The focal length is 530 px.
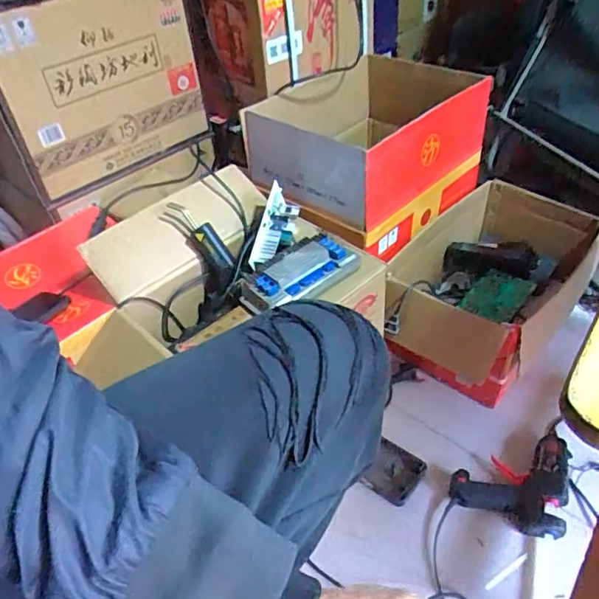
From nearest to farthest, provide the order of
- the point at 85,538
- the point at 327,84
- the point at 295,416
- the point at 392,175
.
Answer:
the point at 85,538
the point at 295,416
the point at 392,175
the point at 327,84

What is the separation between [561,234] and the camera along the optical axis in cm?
102.5

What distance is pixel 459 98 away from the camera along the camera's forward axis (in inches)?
35.17

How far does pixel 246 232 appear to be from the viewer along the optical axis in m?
0.842

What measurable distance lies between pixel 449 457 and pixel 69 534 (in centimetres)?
72.2

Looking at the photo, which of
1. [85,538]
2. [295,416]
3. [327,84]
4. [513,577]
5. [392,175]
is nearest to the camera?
[85,538]

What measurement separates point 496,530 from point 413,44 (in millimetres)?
1341

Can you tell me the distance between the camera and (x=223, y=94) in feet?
3.400

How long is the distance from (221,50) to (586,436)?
921mm

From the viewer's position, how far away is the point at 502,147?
127.5cm

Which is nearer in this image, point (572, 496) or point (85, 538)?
point (85, 538)

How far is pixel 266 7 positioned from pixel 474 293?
626 millimetres

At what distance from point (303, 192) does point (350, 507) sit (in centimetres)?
51.6

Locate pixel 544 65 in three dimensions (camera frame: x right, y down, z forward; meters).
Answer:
(0.529, -0.505, 1.139)

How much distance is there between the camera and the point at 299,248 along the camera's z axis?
759mm

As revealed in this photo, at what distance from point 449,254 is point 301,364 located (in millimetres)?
753

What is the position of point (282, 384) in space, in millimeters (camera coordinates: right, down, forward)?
(-11, 58, 361)

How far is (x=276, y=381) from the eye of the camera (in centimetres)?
36.2

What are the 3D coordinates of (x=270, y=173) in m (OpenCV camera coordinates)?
(-0.055, -0.237, 0.996)

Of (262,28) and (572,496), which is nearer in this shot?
(572,496)

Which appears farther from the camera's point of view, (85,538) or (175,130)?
(175,130)

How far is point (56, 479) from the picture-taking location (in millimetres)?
267

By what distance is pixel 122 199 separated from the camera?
3.150 ft
